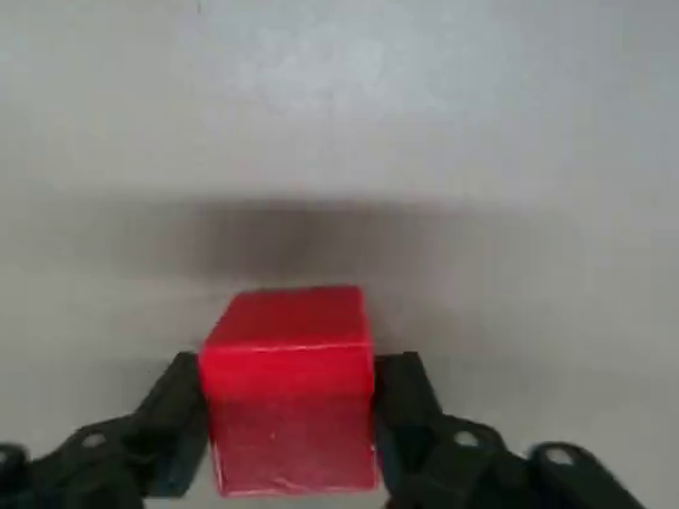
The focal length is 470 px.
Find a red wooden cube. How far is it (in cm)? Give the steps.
Position in the image: (288, 384)
Edge pixels: (206, 397), (374, 386)
Span in the image = sqrt((374 - 206)^2 + (397 - 386)^2) = 168 px
Actual span ≈ 4.3 cm
Depth = focal length * actual span / span in the image = 470 * 4.3 / 168 = 12.0 cm
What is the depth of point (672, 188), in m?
0.167
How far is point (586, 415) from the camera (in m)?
0.181
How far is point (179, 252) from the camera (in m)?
0.172
